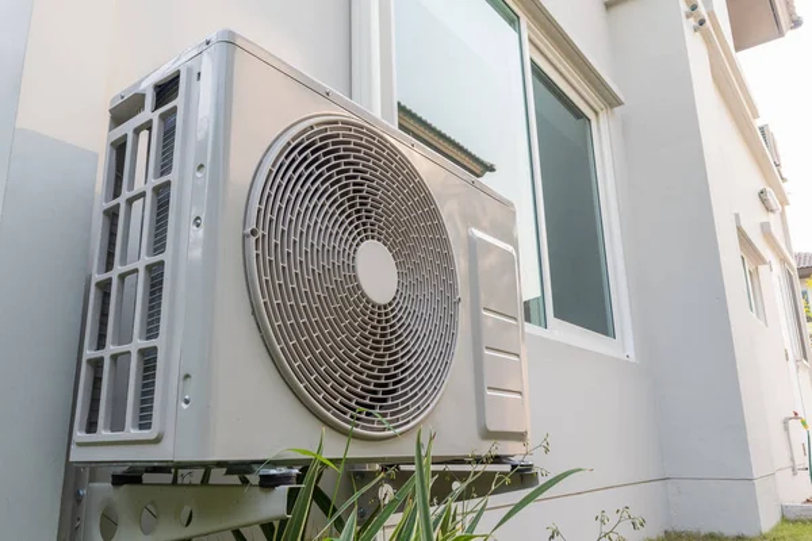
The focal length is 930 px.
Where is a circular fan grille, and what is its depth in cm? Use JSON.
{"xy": [351, 276], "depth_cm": 123.2}
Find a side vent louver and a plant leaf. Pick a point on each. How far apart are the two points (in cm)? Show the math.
Side vent louver: at (123, 280), depth ≈ 117.6 cm
Plant leaf: at (535, 495), depth ≈ 126.0 cm
Difference across the image ≈ 60.9 cm
Depth difference = 126.0 - 117.6 = 8.4 cm
Straight-line distance = √(difference across the image² + depth difference²) = √(60.9² + 8.4²) = 61.5 cm
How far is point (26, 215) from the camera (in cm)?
121.0
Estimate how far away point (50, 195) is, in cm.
124.2
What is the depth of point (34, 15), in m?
1.259
